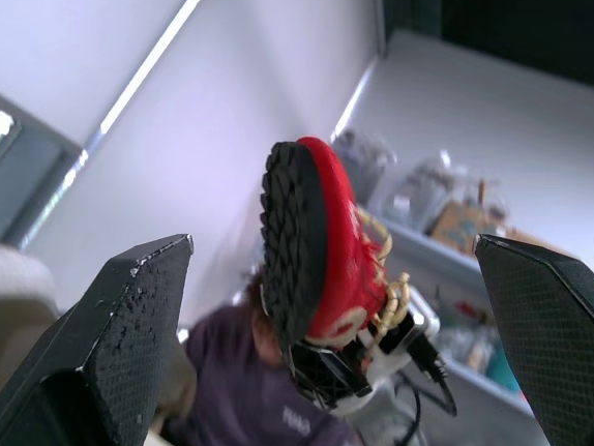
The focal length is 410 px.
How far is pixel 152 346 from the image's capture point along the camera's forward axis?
0.252 ft

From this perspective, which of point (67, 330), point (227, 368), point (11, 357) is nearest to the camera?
point (67, 330)

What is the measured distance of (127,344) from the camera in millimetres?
68

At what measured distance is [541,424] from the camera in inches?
3.07

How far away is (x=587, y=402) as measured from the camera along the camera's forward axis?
6.6 centimetres

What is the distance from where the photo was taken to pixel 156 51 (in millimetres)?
1220

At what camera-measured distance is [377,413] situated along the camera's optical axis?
364 millimetres

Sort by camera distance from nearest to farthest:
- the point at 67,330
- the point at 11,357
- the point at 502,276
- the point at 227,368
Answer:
the point at 67,330 → the point at 502,276 → the point at 11,357 → the point at 227,368

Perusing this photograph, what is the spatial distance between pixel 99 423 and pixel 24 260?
0.636 ft

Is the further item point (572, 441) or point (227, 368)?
point (227, 368)

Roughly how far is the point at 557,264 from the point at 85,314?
3.31 inches

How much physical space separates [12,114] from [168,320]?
1.125 metres

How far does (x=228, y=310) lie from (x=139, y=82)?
28.80 inches

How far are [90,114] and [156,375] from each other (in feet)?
4.027

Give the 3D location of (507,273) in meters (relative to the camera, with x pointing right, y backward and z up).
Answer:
(0.047, -0.091, -0.011)

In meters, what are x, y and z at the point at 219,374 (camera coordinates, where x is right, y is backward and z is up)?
(-0.180, -0.963, -0.354)

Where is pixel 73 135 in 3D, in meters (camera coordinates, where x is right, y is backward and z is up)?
(-0.611, -1.109, 0.241)

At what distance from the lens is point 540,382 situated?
7.8 centimetres

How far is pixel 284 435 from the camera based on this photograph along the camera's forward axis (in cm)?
93.6

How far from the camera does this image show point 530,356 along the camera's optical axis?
81 mm

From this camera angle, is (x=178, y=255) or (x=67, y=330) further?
(x=178, y=255)

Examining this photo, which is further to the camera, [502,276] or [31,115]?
[31,115]

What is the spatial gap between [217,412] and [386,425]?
2.221 ft
